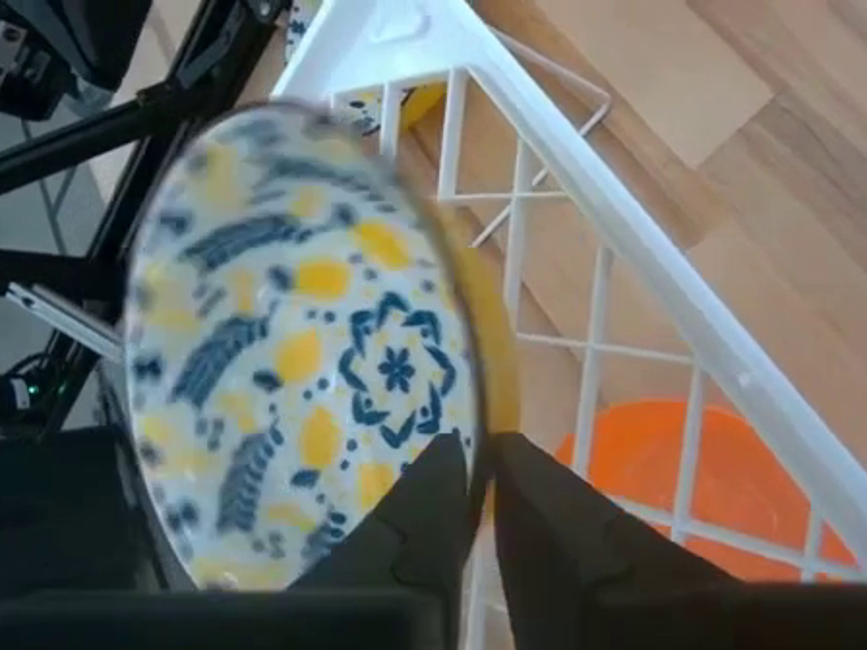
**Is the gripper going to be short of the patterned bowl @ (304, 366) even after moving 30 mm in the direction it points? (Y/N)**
Y.

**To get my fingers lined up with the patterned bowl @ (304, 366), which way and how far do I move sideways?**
About 4 cm to the left.

